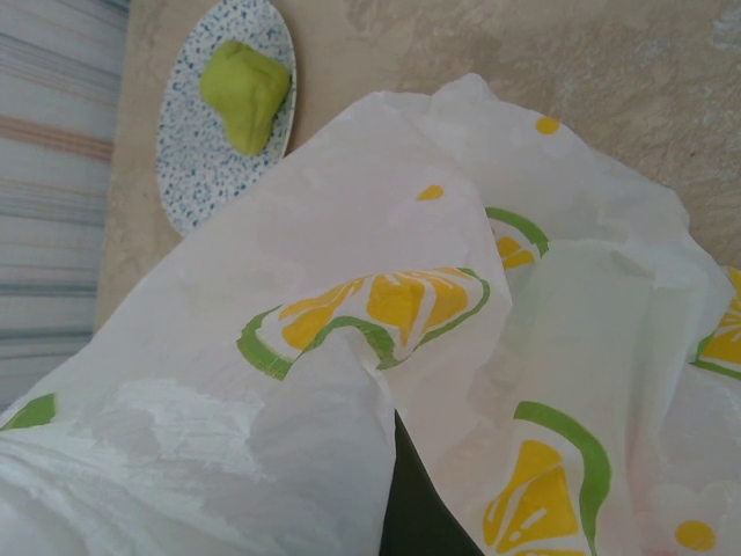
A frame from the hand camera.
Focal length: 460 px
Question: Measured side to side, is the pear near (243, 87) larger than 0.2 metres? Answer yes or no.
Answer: No

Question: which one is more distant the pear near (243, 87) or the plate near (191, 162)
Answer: The plate.

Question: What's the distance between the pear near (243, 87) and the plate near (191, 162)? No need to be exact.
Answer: approx 7 inches

